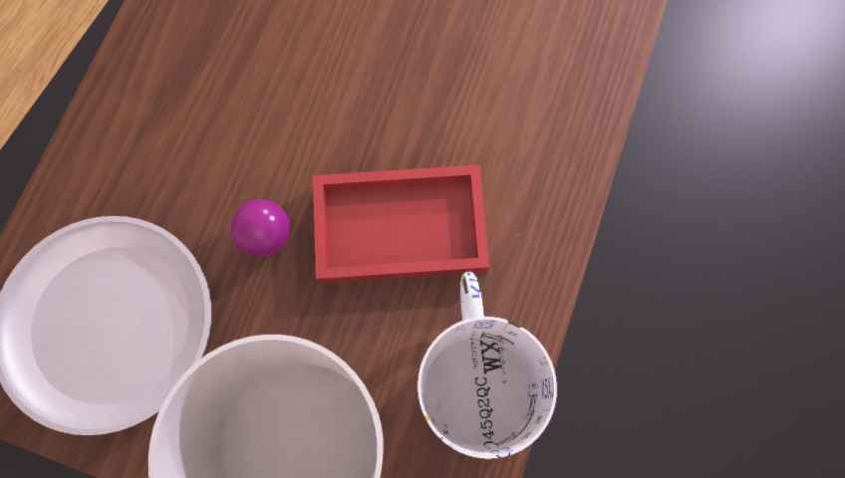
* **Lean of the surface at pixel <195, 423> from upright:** 4°
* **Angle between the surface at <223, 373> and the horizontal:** 86°
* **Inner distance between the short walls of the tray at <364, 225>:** 11.2 cm
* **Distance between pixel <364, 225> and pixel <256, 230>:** 8.2 cm
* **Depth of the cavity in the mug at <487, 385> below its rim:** 9.3 cm
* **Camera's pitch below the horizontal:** 76°
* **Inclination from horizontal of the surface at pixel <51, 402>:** 29°
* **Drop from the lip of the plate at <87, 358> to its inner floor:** 1.5 cm
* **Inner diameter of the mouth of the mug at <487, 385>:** 7.9 cm
